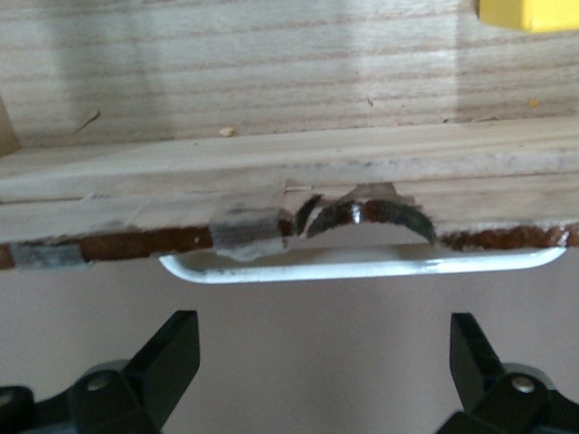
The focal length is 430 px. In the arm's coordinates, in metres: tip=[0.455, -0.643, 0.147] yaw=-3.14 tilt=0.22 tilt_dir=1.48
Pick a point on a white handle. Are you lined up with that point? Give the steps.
White handle: at (364, 264)
Spot straight below the gripper: (333, 258)
Error right in the image ≈ 0.016 m
Error up in the image ≈ -0.004 m
Image right, in the arm's axes = (cos(yaw), sin(yaw)) = (cos(-3.14), sin(-3.14)) = (-1.000, -0.002)
Image up, in the arm's axes = (-sin(yaw), cos(yaw)) = (0.002, -1.000)
Move = error right * image right + error up * image up = 0.016 * (-1.000, -0.002) + (-0.004) * (0.002, -1.000) = (-0.016, 0.004) m
New position = tip + move = (0.455, -0.643) + (-0.016, 0.004) = (0.439, -0.639) m
Length of the move = sqrt((-0.016)^2 + 0.004^2) = 0.016 m
Lined up (within 0.02 m)? 0.016 < 0.02, so yes
